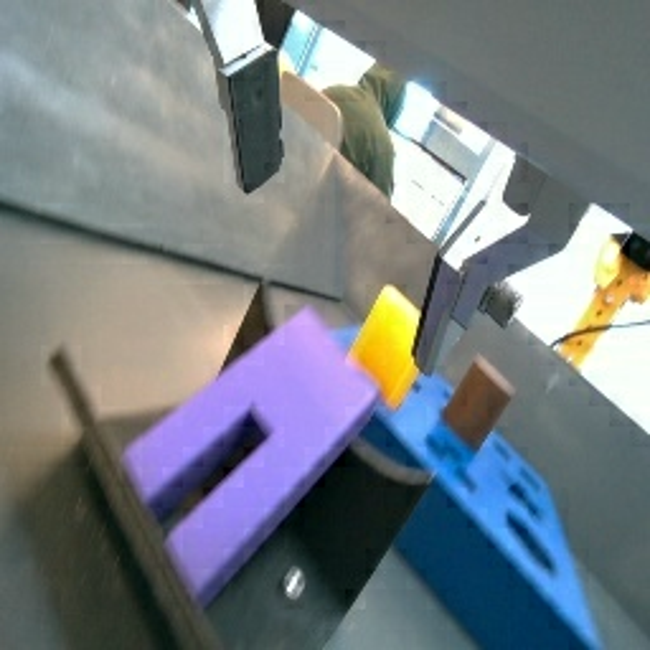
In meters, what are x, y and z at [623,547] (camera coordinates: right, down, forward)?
(0.371, 0.202, 0.476)

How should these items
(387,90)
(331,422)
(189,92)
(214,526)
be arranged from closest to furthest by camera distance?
(214,526)
(331,422)
(189,92)
(387,90)

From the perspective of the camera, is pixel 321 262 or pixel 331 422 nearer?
pixel 331 422

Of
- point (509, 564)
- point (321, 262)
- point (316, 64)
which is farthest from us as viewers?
point (316, 64)

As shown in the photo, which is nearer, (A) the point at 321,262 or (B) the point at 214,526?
(B) the point at 214,526

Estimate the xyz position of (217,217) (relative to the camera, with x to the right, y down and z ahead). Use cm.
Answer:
(-10.7, -8.7, 42.3)

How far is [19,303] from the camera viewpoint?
0.693 ft

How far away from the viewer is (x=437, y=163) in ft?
10.024

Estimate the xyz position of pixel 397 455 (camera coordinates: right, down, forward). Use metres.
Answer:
(0.054, 0.066, 0.267)

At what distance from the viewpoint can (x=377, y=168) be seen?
163.7 centimetres

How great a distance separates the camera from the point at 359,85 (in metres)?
1.742

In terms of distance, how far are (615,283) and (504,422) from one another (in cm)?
21.7

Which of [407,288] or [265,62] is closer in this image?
[265,62]

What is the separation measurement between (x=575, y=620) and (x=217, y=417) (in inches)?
9.13

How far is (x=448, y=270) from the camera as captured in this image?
118 millimetres

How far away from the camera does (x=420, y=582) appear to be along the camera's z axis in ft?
0.854

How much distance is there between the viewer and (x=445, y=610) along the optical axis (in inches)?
10.10

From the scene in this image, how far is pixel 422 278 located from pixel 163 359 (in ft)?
1.516

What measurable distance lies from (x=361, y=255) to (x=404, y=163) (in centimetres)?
272.6

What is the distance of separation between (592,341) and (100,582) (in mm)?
646

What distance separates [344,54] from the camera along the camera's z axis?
3.997 m

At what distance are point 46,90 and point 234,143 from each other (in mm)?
217

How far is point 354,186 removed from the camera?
699mm
